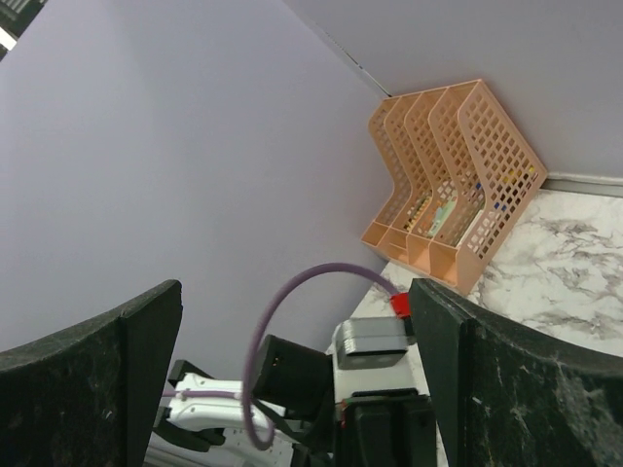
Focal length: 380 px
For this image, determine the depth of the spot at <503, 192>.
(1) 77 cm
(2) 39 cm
(1) 77 cm
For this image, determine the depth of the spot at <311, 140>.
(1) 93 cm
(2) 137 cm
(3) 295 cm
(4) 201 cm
(1) 93 cm
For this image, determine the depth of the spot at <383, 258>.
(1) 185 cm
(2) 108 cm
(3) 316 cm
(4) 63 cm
(2) 108 cm
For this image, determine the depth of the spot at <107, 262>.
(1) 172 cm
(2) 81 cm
(2) 81 cm
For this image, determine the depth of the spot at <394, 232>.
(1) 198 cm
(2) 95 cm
(2) 95 cm
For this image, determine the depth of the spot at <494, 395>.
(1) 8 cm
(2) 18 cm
(1) 8 cm
